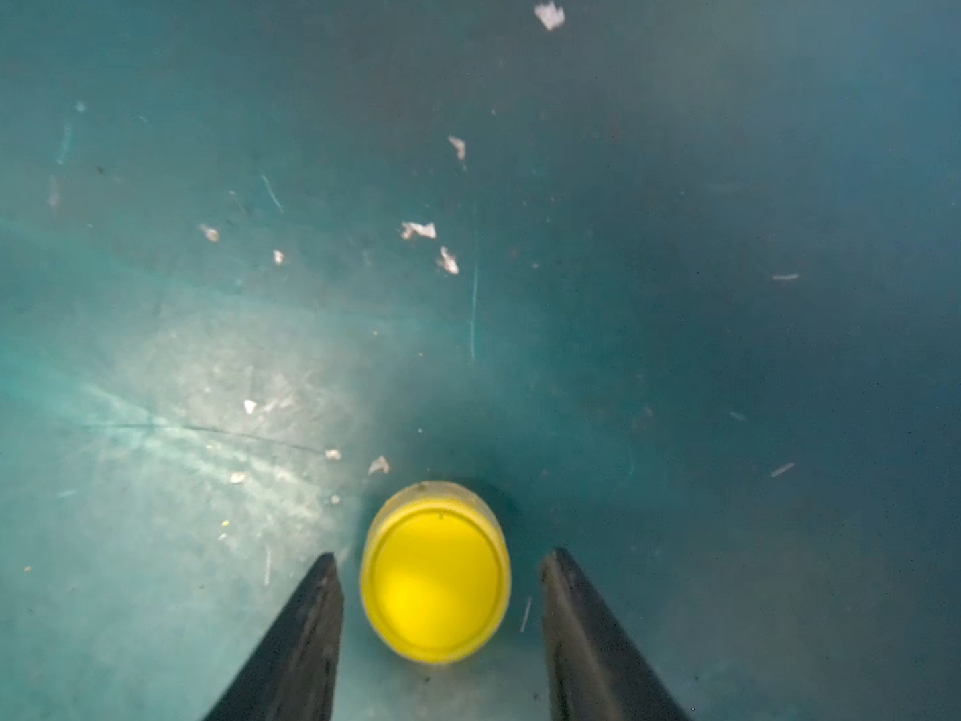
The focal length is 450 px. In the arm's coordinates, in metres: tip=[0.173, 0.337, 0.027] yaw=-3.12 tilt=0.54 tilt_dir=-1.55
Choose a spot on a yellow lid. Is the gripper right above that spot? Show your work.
Yellow lid: pixel (434, 572)
Spot straight below the gripper: (435, 586)
Offset right in the picture ≈ -0.001 m
Offset up in the picture ≈ 0.002 m
Picture right, in the arm's axes = (cos(yaw), sin(yaw)) = (cos(-3.12), sin(-3.12)) = (-1.000, -0.022)
Picture up, in the arm's axes = (-sin(yaw), cos(yaw)) = (0.022, -1.000)
Move = offset right * picture right + offset up * picture up = -0.001 * (-1.000, -0.022) + 0.002 * (0.022, -1.000) = (0.001, -0.002) m
New position = tip + move = (0.173, 0.337) + (0.001, -0.002) = (0.174, 0.335) m
Length of the move = sqrt(0.001^2 + (-0.002)^2) = 0.002 m
Lined up (within 0.02 m)? 0.002 < 0.02, so yes
